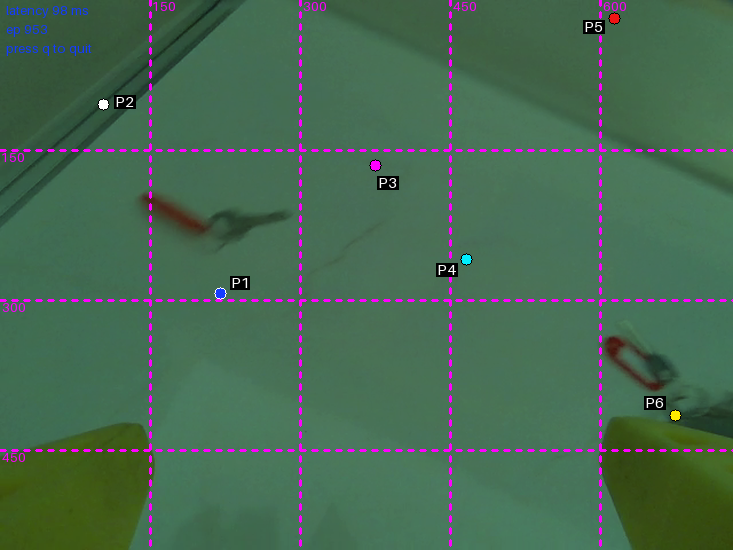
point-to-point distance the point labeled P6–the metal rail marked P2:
46.9 cm.
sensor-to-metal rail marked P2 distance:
33.3 cm.
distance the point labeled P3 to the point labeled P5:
26.0 cm.
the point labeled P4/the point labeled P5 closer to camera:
The point labeled P4.
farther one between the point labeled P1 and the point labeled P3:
The point labeled P3.
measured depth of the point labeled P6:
31.0 cm.
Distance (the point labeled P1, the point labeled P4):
17.6 cm.
